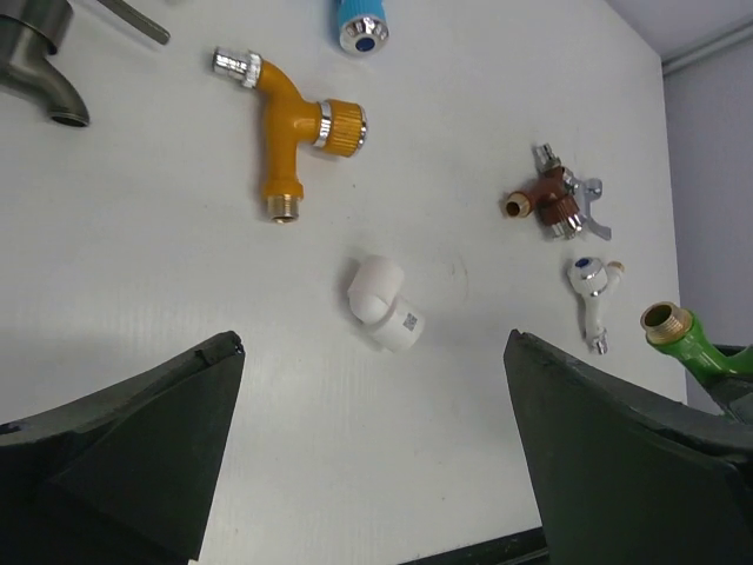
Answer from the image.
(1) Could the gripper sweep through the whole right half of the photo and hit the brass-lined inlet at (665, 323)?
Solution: yes
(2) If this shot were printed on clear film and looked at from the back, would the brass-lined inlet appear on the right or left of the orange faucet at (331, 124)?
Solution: left
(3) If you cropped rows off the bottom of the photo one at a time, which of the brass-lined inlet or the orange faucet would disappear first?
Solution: the brass-lined inlet
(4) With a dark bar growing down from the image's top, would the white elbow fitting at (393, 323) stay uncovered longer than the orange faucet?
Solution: yes
